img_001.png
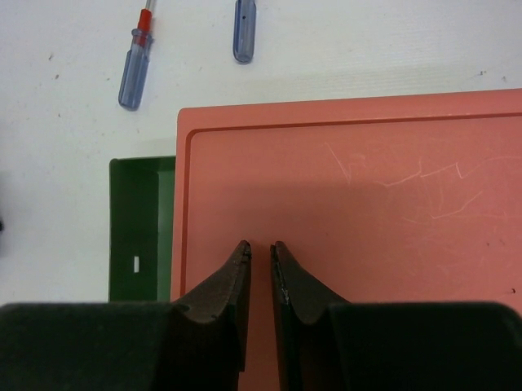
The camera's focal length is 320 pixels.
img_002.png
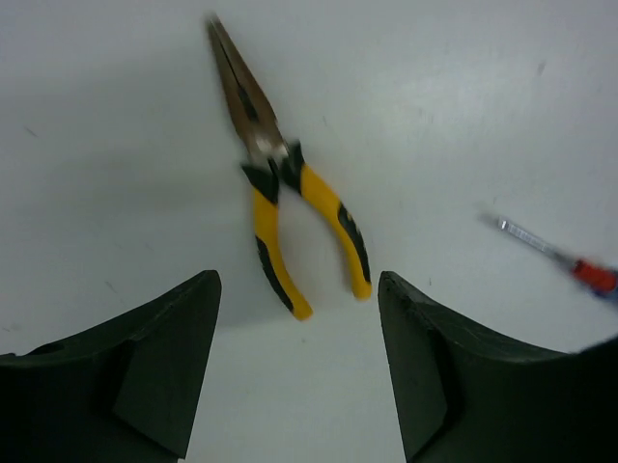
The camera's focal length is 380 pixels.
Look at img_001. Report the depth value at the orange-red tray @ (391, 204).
13.9 centimetres.
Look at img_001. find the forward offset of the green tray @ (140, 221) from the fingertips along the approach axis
9.9 centimetres.
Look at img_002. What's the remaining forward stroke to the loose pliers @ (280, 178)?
7.0 centimetres.
